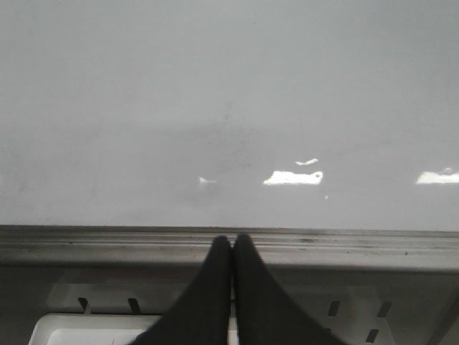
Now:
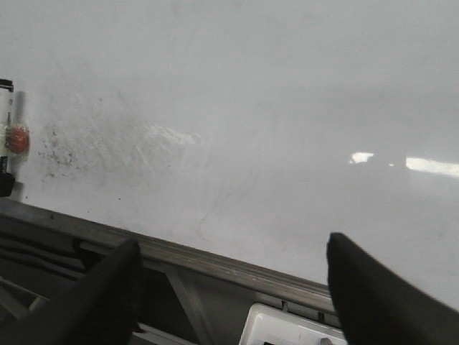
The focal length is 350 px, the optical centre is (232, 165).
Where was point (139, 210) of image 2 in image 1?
out of view
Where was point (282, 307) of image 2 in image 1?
[83, 311]
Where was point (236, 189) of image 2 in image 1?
out of view
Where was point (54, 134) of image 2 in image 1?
out of view
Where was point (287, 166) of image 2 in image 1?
[17, 59]
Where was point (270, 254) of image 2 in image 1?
[6, 201]
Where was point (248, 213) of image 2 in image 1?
out of view
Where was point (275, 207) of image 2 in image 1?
[5, 125]
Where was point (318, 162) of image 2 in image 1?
[62, 47]
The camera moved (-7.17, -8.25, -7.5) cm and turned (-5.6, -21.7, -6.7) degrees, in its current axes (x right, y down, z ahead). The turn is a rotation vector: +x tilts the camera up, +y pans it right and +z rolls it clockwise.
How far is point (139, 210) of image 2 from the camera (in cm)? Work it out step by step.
Same point in image 1: out of view, so can't triangulate
Depth ~ 33.6 cm
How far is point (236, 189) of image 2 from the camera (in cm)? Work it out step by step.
Same point in image 1: out of view, so can't triangulate
Depth ~ 29.5 cm
